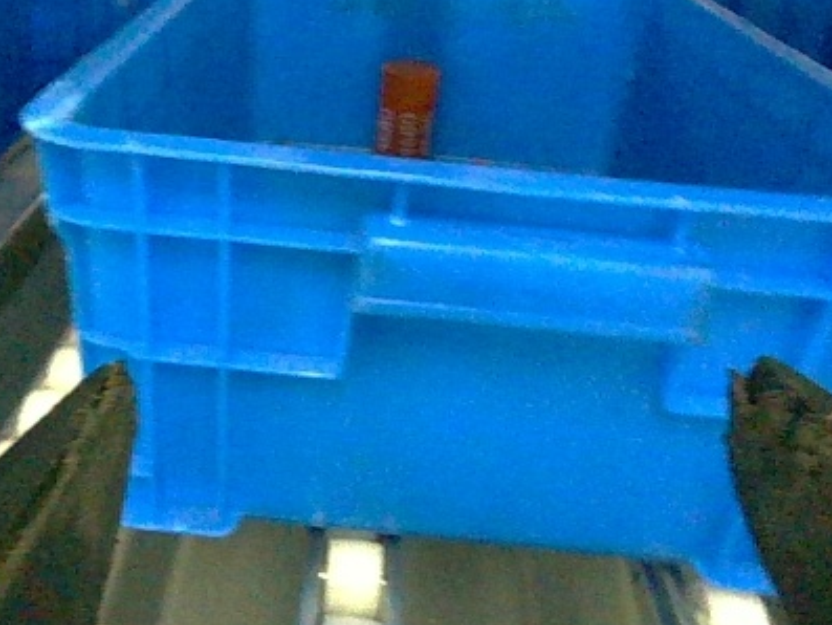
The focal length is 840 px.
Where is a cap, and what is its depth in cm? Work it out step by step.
Location: (407, 108)
Edge pixels: (380, 106), (435, 110)
Apparent size = sqrt((435 - 380)^2 + (110 - 106)^2) = 55 px
True size ≈ 4.1 cm
Distance = focal length * true size / apparent size = 840 * 4.1 / 55 = 62.6 cm
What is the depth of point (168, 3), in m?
0.422
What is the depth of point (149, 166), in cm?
25.3
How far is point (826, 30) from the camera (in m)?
0.657
